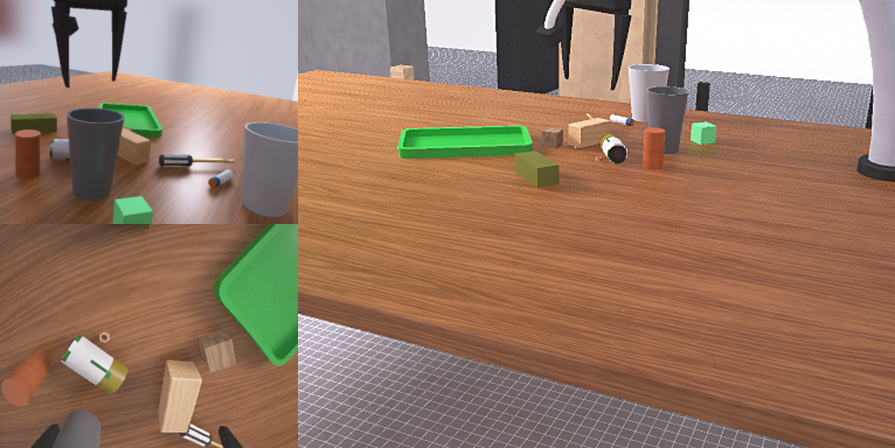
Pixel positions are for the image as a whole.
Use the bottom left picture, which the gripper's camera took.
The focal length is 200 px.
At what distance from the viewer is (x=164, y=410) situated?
19.0 centimetres

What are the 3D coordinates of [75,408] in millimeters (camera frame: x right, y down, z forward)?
(-96, 91, 231)

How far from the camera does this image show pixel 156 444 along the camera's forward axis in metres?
0.260

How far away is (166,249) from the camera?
6.87 inches

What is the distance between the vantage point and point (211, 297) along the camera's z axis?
19.1 centimetres

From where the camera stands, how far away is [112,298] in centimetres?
18.9

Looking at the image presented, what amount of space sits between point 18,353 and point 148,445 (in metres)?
0.220

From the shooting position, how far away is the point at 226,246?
6.84 inches

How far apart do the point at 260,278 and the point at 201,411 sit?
0.178m

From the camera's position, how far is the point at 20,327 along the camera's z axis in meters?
0.192

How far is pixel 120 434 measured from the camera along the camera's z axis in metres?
0.250

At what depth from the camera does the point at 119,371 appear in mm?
187

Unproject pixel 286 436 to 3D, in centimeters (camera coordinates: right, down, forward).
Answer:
(26.5, 18.1, 27.8)

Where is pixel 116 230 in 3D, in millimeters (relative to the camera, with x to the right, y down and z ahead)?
(-30, -99, 167)
